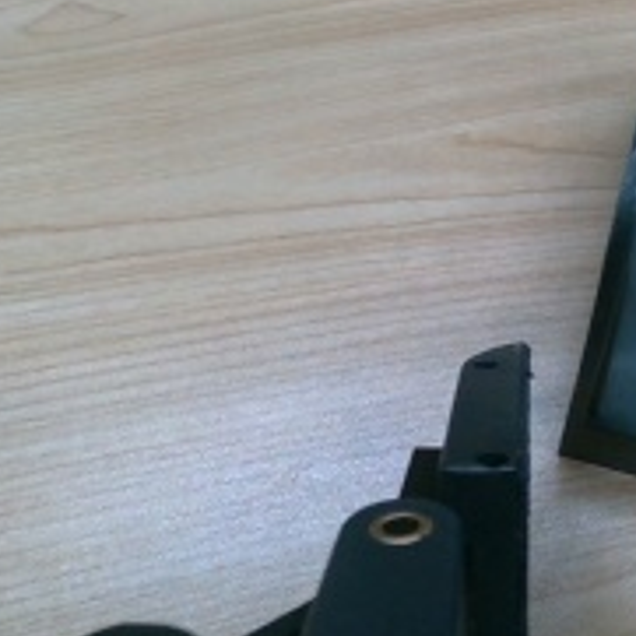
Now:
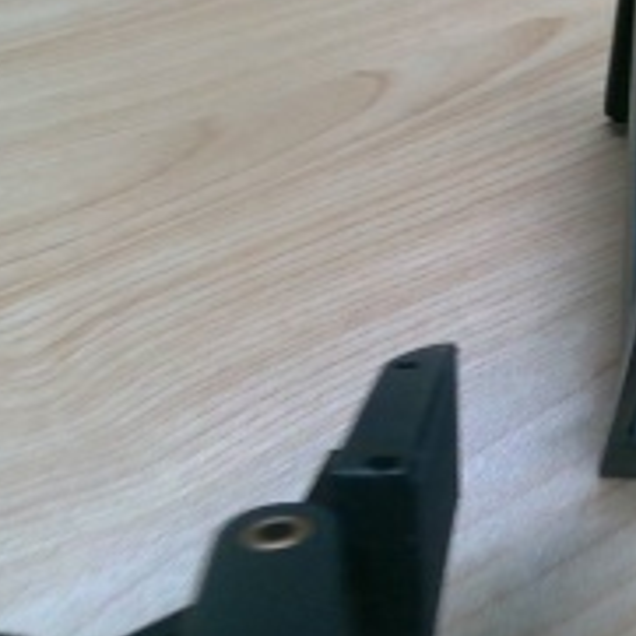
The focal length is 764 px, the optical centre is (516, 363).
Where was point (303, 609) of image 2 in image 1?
on the gripper
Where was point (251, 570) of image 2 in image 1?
on the gripper
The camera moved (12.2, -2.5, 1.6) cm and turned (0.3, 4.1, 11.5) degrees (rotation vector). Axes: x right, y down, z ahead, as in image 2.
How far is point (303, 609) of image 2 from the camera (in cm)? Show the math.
In image 1: it moves with the camera, so can't triangulate
Depth: about 5.8 cm
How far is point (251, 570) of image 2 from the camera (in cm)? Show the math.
In image 1: it moves with the camera, so can't triangulate
Depth: about 6.2 cm
